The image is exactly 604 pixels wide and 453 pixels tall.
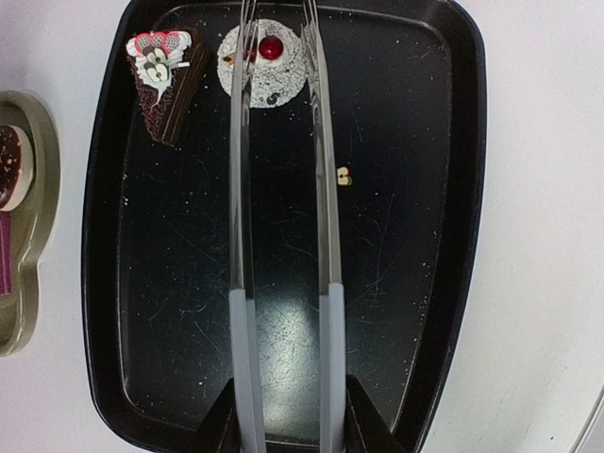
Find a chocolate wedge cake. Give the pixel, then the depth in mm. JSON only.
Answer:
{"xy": [165, 85], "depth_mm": 160}

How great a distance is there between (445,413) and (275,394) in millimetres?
130

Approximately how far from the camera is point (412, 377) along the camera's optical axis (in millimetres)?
195

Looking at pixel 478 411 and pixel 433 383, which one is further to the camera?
pixel 478 411

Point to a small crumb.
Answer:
(343, 176)

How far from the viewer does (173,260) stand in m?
0.200

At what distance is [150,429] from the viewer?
0.658ft

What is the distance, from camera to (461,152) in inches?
7.06

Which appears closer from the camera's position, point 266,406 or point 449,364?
point 449,364

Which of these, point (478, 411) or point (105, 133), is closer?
point (105, 133)

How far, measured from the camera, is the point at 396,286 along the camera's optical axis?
19.5cm

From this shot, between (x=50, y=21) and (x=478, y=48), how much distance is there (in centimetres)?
34.8

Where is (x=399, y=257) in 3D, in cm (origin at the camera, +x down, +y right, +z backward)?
(1.9, 6.5, -19.4)

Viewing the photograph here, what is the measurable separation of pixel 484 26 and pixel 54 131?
0.338 m

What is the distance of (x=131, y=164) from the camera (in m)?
0.197

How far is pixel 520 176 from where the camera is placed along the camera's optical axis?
18.8 cm

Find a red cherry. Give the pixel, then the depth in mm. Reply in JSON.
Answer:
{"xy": [269, 57], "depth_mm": 155}

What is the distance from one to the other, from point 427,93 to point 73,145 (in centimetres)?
25.4

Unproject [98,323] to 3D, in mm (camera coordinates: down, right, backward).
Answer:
(67, -138, -193)

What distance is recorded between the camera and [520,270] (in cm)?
19.1

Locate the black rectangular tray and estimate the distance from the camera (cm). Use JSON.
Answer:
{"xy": [406, 142], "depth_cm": 18.9}
